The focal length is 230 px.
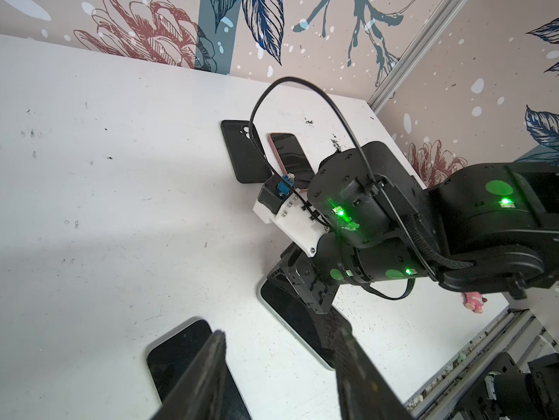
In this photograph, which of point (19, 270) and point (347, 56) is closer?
point (19, 270)

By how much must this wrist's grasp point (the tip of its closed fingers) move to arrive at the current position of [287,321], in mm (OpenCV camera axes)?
(12, 96, 237)

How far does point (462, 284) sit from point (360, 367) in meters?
0.15

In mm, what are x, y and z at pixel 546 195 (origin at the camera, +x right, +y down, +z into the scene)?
(188, -10, 165)

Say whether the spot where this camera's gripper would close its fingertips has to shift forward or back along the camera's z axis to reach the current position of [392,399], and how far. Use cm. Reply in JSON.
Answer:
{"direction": "back", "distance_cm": 3.3}

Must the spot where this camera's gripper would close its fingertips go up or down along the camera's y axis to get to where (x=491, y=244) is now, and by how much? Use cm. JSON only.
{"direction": "up", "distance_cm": 2.7}

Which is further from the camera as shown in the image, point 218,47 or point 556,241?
point 218,47

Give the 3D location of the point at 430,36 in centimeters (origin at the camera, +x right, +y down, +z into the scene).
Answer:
(45.6, -49.0, 70.1)

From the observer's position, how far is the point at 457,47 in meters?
0.65

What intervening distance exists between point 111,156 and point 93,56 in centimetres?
24.0

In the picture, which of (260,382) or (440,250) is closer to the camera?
(440,250)

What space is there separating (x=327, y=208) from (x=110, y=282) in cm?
26.8

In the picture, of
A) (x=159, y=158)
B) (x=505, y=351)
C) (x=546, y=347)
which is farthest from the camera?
(x=546, y=347)

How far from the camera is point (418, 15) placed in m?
0.67

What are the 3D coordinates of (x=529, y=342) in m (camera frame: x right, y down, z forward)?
(0.558, 0.275, 0.531)

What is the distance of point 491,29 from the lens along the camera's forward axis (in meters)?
0.59

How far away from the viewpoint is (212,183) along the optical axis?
16.10 inches

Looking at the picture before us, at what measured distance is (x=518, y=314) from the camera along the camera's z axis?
596 mm

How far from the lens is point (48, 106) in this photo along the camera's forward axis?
1.180 feet

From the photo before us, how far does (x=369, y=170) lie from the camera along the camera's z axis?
171mm

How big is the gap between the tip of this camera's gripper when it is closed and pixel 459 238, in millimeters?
158

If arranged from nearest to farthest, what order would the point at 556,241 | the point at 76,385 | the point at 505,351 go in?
the point at 556,241 < the point at 76,385 < the point at 505,351

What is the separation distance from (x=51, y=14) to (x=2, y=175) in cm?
30.5

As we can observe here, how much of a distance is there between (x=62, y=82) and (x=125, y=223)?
276 millimetres

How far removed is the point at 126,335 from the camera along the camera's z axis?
0.26m

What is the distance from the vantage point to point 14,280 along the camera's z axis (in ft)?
0.81

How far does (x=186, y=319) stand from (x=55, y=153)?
28.5 cm
